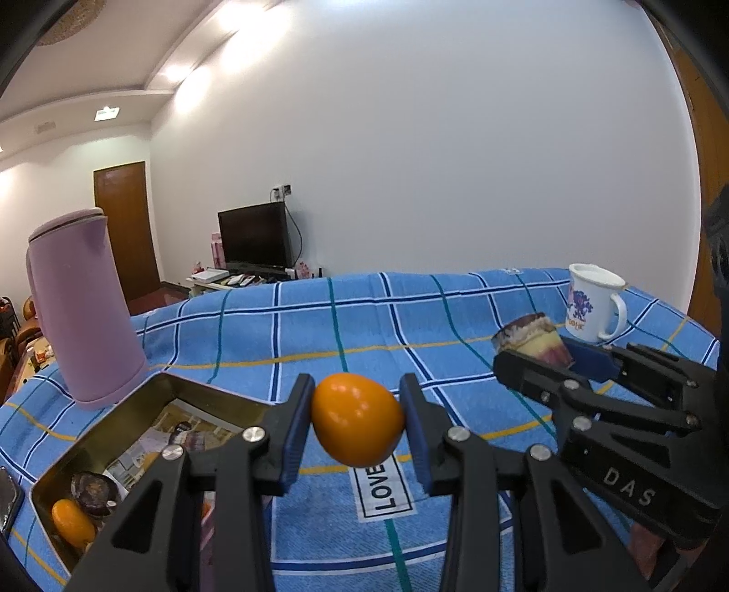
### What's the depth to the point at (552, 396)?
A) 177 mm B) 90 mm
B

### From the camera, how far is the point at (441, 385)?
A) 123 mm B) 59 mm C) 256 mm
C

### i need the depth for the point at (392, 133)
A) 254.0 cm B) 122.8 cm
B

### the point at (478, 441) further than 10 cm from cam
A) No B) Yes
A

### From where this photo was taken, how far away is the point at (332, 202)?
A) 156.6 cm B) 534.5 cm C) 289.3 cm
A

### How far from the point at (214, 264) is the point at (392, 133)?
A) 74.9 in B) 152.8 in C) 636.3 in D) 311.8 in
A

